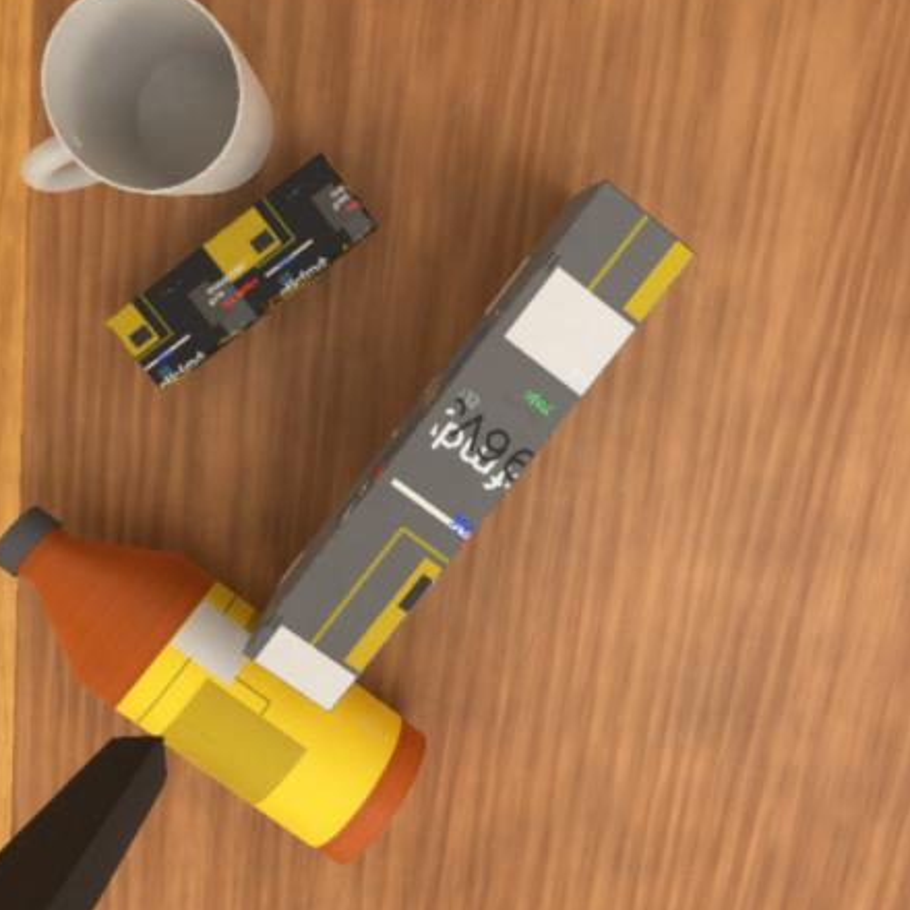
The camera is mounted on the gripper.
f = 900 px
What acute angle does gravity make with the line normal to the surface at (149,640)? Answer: approx. 24°
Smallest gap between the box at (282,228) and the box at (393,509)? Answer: approx. 6.1 cm
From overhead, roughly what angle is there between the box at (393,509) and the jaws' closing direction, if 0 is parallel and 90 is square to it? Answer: approx. 52°
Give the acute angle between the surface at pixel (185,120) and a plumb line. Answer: approx. 90°
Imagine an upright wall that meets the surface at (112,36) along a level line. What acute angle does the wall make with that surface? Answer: approx. 4°
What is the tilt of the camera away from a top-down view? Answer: approx. 12°
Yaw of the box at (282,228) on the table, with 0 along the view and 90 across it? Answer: approx. 53°
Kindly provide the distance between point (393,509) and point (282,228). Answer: approx. 13.3 cm
